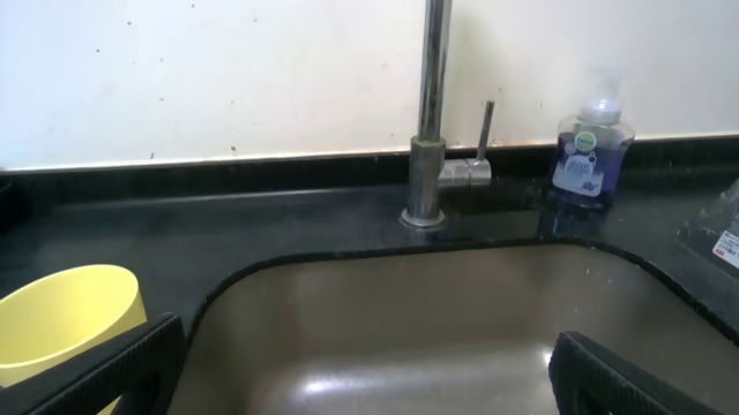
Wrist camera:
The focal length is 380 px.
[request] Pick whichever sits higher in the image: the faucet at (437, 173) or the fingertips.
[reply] the faucet at (437, 173)
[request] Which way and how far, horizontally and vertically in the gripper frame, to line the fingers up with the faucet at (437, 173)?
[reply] right: 6.9 centimetres, down: 8.3 centimetres
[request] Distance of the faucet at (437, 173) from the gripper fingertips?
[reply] around 33.2 centimetres
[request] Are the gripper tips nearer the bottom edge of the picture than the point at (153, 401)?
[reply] no
